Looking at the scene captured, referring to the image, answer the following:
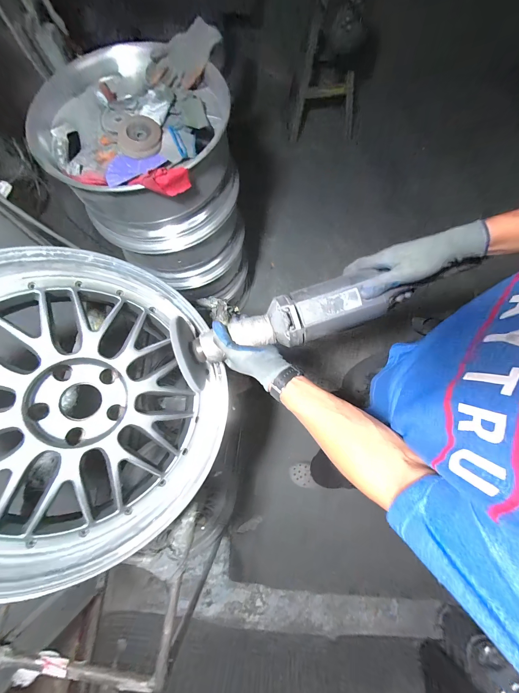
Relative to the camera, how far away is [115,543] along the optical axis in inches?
16.59

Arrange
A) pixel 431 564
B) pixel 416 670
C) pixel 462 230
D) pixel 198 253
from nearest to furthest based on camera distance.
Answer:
pixel 431 564
pixel 462 230
pixel 198 253
pixel 416 670

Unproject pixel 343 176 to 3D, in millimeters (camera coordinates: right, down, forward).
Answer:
(554, -1116, 1687)

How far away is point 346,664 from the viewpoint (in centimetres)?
110.1

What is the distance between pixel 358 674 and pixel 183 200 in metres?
1.910

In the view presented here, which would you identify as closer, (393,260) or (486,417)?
(486,417)

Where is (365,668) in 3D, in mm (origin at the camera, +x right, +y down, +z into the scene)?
(450, 1368, 1095)

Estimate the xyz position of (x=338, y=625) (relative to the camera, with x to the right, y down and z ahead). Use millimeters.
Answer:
(309, 1094, 1009)

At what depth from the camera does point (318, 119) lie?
1467mm

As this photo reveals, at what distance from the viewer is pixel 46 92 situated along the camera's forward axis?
623 mm

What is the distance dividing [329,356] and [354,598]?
996mm

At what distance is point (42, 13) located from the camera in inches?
27.22

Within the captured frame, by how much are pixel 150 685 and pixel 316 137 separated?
7.184 feet

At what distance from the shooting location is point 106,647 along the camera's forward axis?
931 millimetres

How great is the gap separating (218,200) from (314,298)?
58.3 cm

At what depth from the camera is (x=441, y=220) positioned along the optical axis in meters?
1.814

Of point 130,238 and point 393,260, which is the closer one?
point 393,260

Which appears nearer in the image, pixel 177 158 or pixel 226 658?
pixel 177 158

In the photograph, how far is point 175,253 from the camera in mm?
812

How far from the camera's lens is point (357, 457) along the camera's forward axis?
33.4 cm

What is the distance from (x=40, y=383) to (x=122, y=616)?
1200 millimetres

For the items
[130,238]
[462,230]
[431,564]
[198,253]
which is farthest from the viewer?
[198,253]

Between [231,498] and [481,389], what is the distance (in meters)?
1.049
